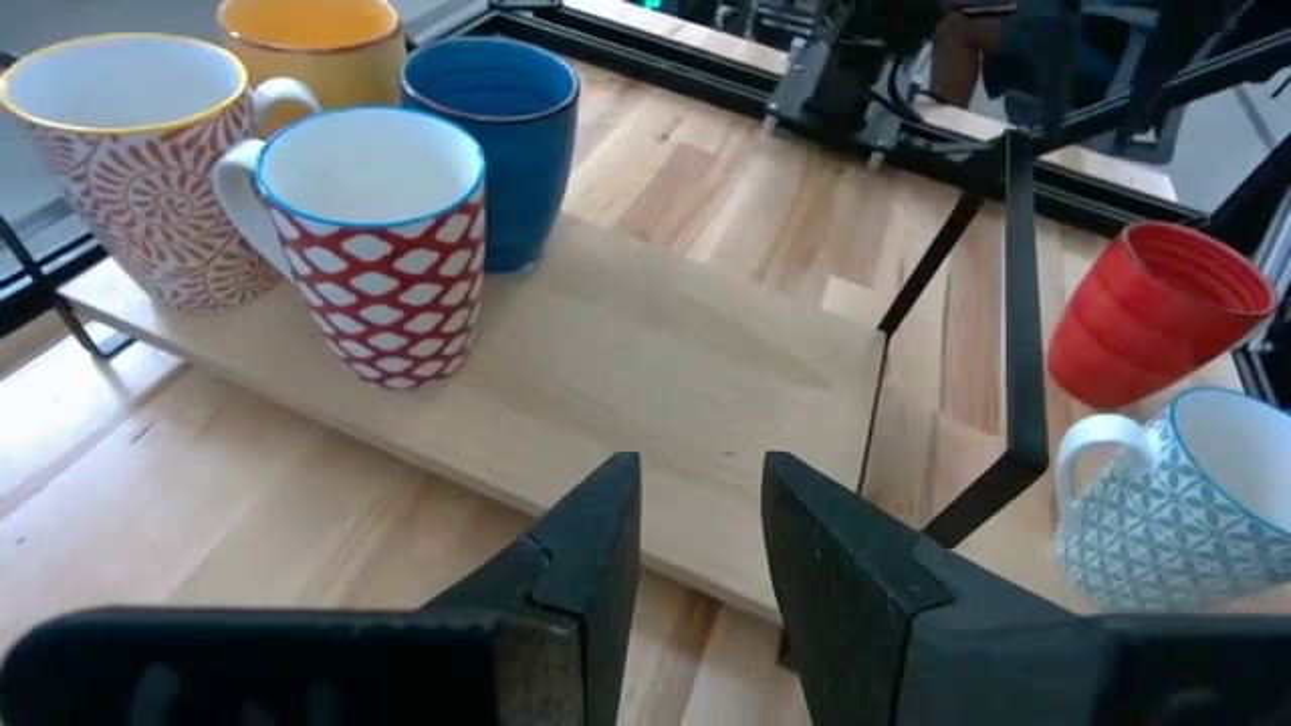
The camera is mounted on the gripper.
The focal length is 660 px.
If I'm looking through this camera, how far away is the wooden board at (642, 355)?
Approx. 35.7 cm
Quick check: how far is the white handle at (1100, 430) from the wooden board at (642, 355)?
Approx. 22.5 cm
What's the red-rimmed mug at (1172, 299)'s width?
Approx. 8.8 cm
